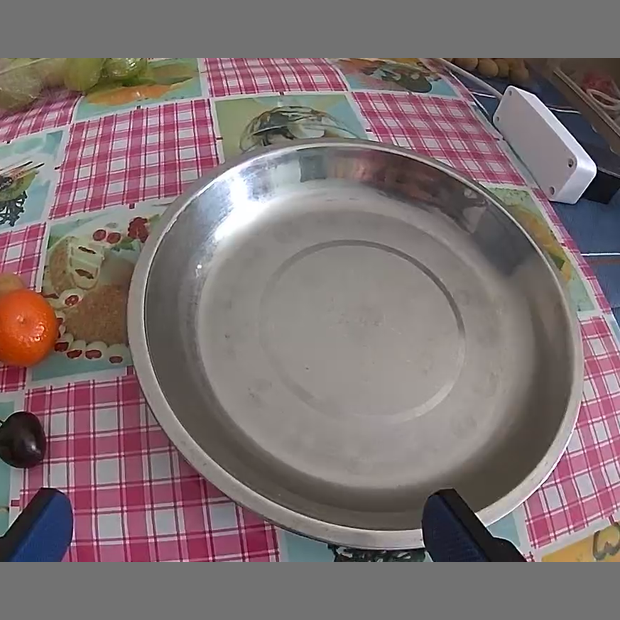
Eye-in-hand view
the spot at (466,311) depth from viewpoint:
244 millimeters
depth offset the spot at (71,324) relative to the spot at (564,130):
-93 millimeters
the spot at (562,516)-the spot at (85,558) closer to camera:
the spot at (85,558)
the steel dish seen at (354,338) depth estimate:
227 millimeters
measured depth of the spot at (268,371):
212 millimeters
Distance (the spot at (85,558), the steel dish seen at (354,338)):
171 millimeters
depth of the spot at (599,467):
200 millimeters
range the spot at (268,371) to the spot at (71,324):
114 millimeters
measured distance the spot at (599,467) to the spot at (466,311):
124 millimeters
